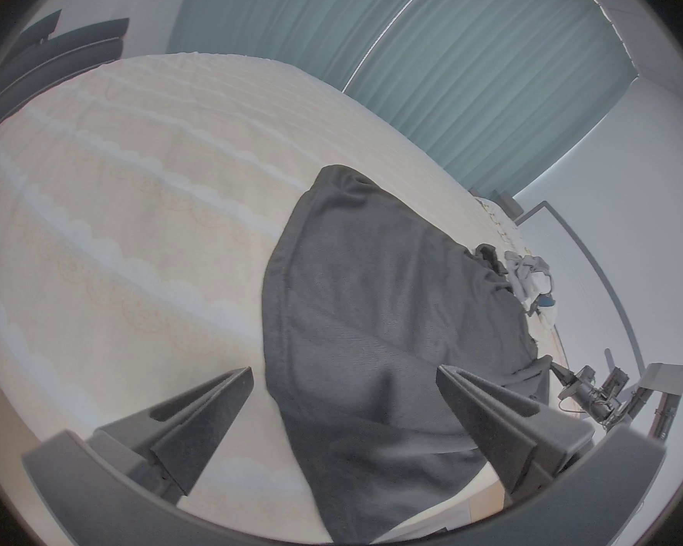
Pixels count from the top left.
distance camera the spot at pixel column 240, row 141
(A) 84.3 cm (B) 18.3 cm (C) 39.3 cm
B
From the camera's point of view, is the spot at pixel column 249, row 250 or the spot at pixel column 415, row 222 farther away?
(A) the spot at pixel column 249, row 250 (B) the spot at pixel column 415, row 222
B
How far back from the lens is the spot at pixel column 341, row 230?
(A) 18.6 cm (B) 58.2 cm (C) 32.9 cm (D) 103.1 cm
A
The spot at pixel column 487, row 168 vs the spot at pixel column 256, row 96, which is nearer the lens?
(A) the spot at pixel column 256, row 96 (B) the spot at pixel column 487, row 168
A
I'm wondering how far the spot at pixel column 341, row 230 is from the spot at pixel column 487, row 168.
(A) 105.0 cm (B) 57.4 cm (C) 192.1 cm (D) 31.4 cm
C
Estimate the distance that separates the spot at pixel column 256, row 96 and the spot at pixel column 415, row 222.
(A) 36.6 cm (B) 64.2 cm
A
